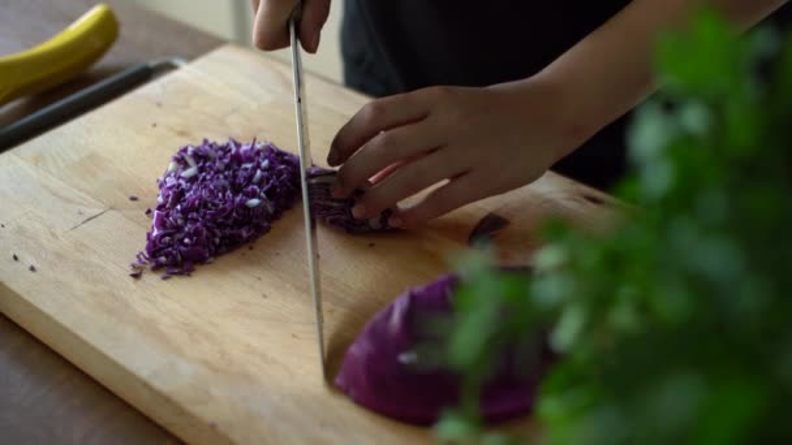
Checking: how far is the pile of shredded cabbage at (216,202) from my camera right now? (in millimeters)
Looks like 784 millimeters.
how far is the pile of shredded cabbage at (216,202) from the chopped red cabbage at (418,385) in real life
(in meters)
About 0.192 meters, straight-line.
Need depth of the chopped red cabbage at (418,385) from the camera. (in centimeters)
About 66.7 centimeters from the camera.
